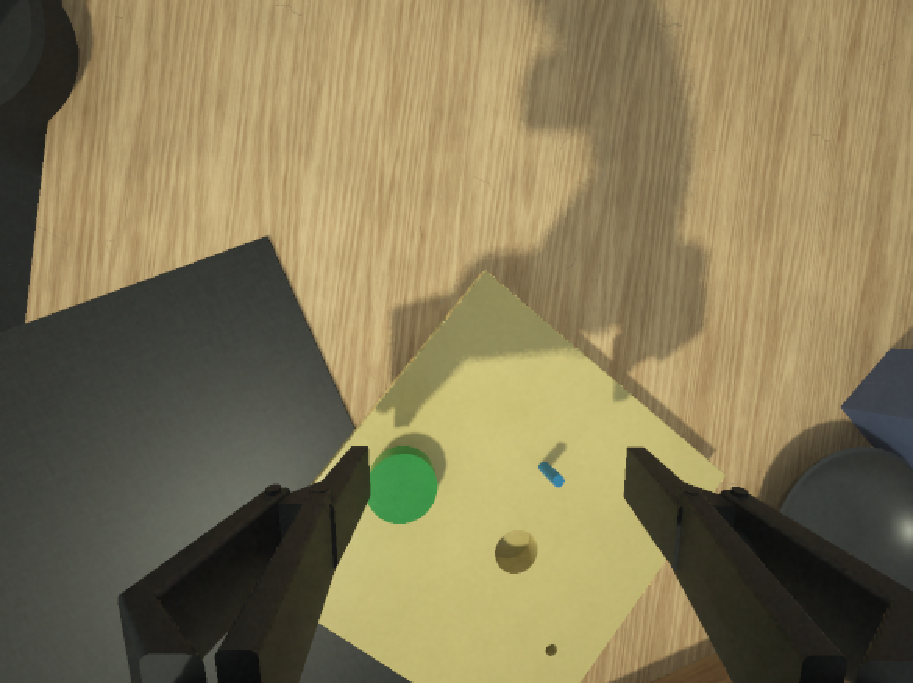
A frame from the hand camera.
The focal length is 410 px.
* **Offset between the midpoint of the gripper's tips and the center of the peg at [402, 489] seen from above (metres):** 0.043
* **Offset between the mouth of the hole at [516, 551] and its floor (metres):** 0.015
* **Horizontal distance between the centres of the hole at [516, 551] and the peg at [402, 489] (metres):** 0.076
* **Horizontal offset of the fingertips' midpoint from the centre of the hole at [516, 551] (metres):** 0.068
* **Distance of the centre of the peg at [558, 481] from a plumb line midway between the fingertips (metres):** 0.043
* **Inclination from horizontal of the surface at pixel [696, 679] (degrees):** 90
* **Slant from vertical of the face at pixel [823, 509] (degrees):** 90
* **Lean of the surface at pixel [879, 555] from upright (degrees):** 60
